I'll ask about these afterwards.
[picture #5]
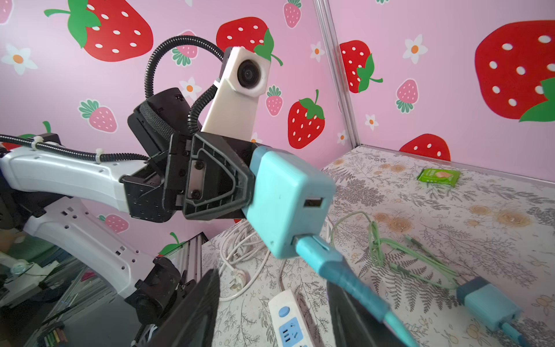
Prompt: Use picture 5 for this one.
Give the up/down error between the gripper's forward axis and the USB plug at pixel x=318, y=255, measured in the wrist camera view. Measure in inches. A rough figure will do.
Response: Up by 1 inch

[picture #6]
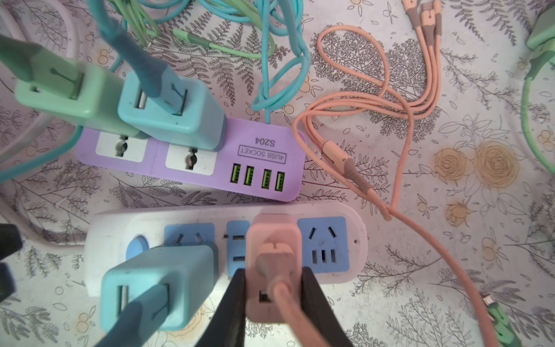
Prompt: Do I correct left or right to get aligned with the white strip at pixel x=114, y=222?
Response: Left

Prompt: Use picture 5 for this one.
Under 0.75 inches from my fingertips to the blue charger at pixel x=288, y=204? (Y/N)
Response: N

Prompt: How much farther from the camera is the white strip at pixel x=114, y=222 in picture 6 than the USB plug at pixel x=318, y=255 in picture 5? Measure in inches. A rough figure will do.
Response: 2 inches

